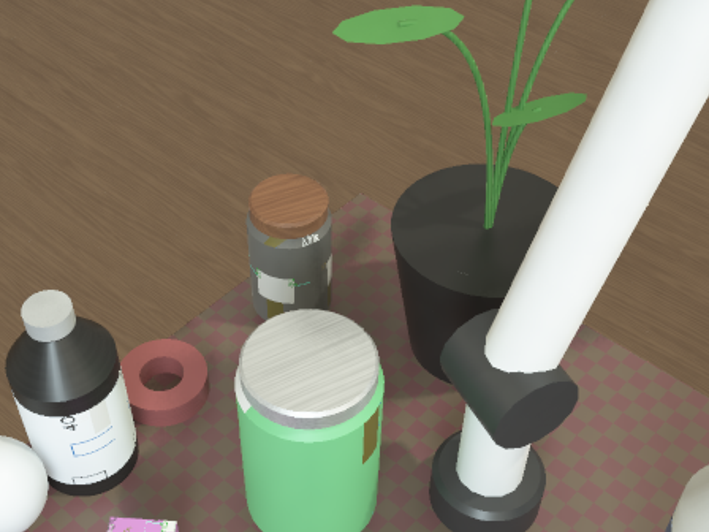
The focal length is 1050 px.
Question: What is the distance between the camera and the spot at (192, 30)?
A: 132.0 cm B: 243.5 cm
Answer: B

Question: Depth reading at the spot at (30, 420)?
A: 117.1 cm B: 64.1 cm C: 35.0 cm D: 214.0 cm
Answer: B

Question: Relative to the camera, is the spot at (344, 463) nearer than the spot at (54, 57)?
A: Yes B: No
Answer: A

